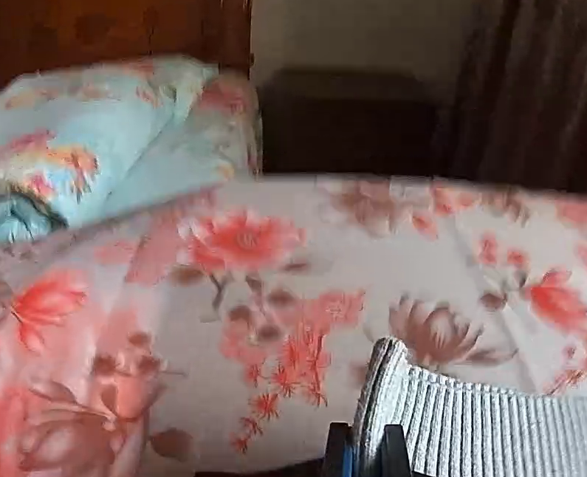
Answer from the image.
the spot at pixel <401, 277> ↔ the spot at pixel <318, 32> distance (centimetres) = 146
the spot at pixel <483, 40> ↔ the spot at pixel <102, 310> distance (centimetres) = 144
the spot at pixel <393, 23> ↔ the spot at pixel <94, 456> distance (centimetres) = 163
